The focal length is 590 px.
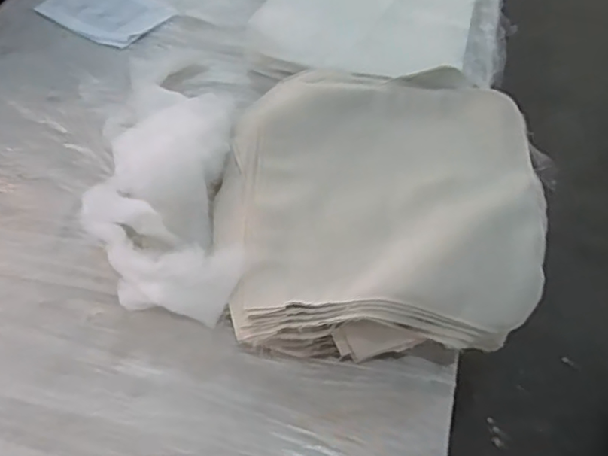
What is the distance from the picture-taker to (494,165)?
0.991m

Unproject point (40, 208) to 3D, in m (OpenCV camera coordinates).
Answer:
(-0.480, -0.036, 1.070)

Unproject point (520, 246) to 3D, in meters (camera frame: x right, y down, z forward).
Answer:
(0.336, 0.029, 0.929)

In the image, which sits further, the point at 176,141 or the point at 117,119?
the point at 117,119

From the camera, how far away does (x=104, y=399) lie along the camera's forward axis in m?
0.842

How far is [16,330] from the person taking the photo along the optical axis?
0.918 metres

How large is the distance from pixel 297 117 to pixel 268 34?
40.1 centimetres

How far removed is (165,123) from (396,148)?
40.6 centimetres

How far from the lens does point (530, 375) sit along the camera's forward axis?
5.147ft

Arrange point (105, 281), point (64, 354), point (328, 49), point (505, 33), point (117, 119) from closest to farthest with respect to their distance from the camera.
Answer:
point (64, 354) < point (105, 281) < point (117, 119) < point (328, 49) < point (505, 33)

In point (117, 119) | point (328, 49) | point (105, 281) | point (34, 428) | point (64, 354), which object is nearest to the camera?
point (34, 428)

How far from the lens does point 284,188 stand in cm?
93.2

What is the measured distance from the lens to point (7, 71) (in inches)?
50.61

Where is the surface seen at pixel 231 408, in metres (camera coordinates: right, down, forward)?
(-0.104, 0.259, 0.849)

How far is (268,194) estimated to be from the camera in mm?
935

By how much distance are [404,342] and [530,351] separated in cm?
88.3

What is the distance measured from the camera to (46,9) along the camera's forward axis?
55.84 inches

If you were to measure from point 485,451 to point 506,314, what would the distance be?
72.5cm

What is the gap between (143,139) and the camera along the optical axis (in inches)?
40.57

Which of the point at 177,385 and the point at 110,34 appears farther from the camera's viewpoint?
the point at 110,34

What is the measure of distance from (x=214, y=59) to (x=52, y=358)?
0.715m

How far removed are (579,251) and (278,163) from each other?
1.708m
